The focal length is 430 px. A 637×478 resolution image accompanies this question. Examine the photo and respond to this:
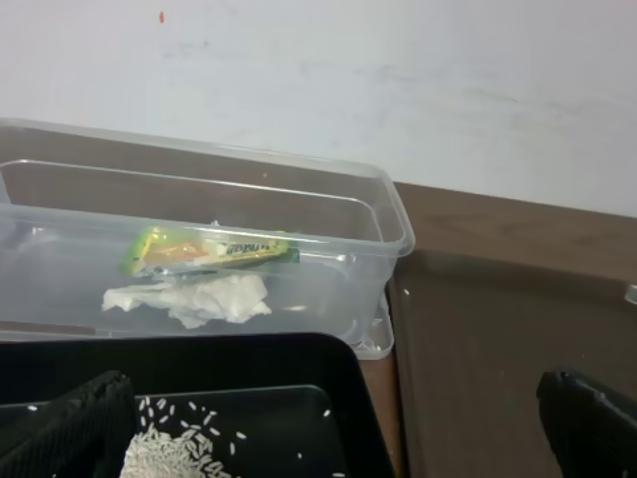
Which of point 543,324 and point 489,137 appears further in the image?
point 489,137

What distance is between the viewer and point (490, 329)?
1.208 feet

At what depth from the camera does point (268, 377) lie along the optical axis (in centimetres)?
28.5

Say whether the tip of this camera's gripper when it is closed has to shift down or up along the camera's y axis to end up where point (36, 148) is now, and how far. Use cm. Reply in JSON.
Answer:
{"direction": "up", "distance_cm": 10.8}

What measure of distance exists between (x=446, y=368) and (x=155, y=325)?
0.710 ft

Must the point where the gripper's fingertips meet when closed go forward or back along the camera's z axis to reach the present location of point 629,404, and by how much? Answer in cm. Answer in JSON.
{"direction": "back", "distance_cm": 2.4}

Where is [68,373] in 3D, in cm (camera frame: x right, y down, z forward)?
(-14.6, 7.9, 25.6)

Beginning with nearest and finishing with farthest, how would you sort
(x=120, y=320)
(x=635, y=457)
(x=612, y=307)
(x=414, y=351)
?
(x=635, y=457) < (x=120, y=320) < (x=414, y=351) < (x=612, y=307)

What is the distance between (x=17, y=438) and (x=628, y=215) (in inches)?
30.11

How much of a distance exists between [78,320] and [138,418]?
0.092 meters

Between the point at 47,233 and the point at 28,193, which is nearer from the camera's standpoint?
the point at 47,233

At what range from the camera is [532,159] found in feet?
1.910

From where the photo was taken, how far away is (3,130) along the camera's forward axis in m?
0.340

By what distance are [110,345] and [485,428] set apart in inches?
9.57

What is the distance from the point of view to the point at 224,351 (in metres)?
0.271

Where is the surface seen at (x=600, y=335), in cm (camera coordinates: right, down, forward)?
(25.8, 8.8, 38.2)

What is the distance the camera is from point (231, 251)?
0.271 meters

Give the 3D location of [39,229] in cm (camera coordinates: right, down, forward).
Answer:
(-16.3, -0.6, 25.7)

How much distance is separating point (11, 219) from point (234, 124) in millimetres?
346

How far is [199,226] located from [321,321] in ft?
0.387

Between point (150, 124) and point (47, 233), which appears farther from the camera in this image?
point (150, 124)

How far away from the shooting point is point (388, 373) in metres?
0.314

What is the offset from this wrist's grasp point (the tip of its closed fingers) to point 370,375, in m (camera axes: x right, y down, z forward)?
(0.036, 0.065, 0.218)

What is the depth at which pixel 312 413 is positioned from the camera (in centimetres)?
27.6

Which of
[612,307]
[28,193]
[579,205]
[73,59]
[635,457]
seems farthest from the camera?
[579,205]

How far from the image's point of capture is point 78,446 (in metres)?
0.081

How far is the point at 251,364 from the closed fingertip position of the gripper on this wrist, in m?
0.195
